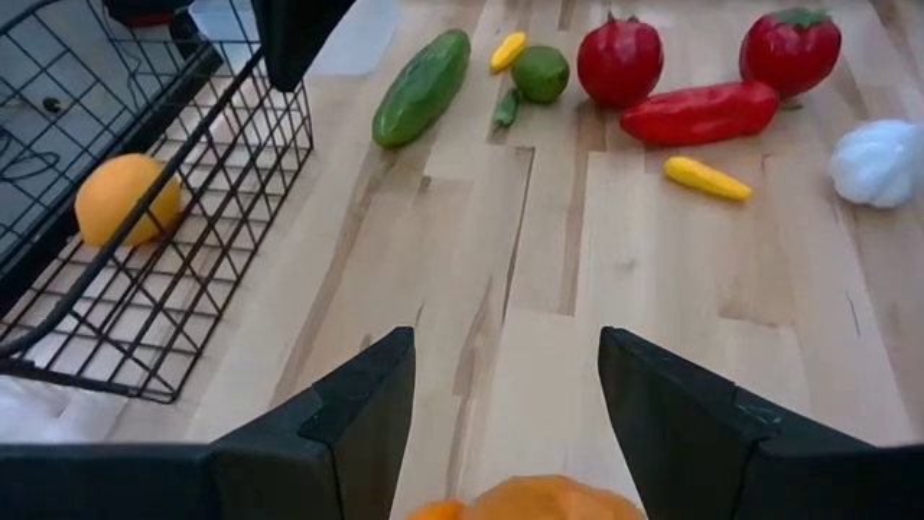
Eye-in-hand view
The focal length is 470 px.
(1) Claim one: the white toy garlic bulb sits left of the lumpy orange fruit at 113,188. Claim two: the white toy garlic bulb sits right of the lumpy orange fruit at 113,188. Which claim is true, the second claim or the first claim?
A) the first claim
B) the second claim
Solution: B)
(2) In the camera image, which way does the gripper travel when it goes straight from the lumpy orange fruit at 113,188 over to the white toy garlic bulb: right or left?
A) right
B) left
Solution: A)
